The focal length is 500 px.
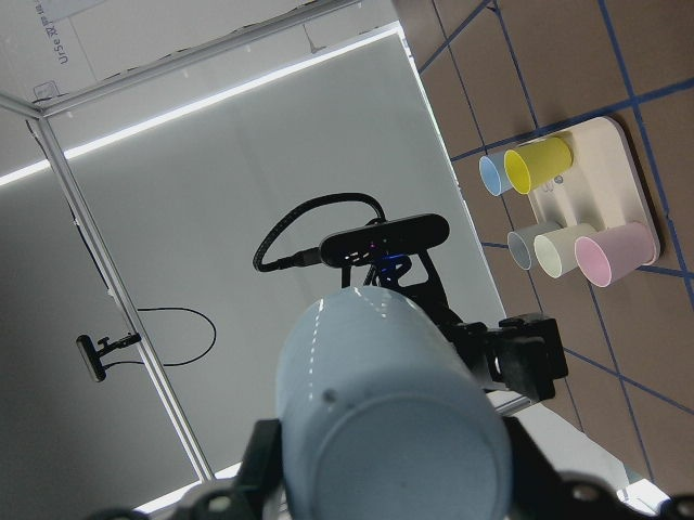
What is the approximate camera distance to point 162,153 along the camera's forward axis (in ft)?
7.023

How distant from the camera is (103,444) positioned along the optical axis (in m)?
2.193

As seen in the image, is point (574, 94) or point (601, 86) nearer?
point (601, 86)

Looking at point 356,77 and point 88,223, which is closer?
point 88,223

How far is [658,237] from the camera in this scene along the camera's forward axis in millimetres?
683

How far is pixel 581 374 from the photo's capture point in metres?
1.097

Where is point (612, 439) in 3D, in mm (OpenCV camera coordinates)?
(561, 396, 1083)

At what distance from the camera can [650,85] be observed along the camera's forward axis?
59.3 centimetres

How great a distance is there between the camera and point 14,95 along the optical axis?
1073 mm

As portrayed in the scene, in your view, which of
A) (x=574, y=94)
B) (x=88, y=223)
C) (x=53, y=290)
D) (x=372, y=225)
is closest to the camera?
(x=372, y=225)

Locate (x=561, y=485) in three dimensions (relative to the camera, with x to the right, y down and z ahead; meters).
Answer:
(0.047, 0.052, 0.113)

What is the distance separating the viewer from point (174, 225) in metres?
2.171

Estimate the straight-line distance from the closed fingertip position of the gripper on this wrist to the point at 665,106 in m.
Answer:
0.599

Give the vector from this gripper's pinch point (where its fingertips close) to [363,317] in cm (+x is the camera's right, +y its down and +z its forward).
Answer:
(-0.7, -4.0, 0.4)

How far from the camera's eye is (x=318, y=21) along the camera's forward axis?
1.288 metres

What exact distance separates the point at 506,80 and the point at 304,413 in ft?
2.954

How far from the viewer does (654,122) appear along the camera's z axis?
0.609m

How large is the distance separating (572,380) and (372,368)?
118.5 centimetres

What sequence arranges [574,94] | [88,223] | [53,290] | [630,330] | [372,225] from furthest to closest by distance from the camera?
[53,290]
[88,223]
[630,330]
[574,94]
[372,225]

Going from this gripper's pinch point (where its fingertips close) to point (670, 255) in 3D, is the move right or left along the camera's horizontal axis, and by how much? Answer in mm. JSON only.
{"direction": "right", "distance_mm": 419}

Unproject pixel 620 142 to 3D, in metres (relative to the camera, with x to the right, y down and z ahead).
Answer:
(0.360, -0.154, 0.674)

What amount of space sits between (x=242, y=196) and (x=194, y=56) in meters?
0.997

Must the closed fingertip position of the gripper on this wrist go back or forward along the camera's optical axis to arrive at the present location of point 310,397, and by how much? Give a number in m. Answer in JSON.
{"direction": "back", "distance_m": 0.032}

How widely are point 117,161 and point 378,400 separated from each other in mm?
2293

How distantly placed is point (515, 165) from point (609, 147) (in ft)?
0.507

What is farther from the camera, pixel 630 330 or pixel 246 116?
pixel 246 116

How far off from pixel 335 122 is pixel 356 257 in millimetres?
1955
